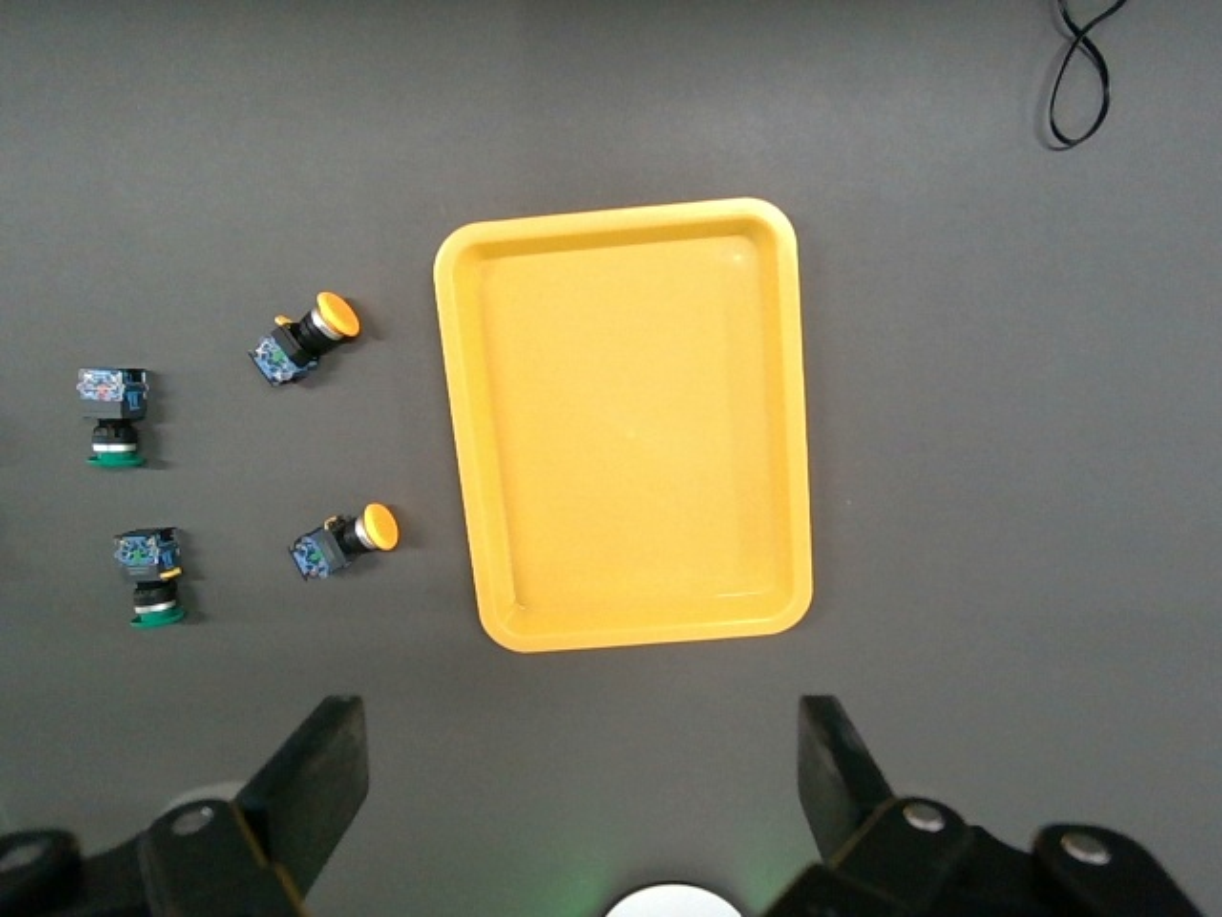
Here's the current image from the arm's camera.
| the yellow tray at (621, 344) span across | 0.26 m |
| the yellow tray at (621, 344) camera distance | 0.57 m |
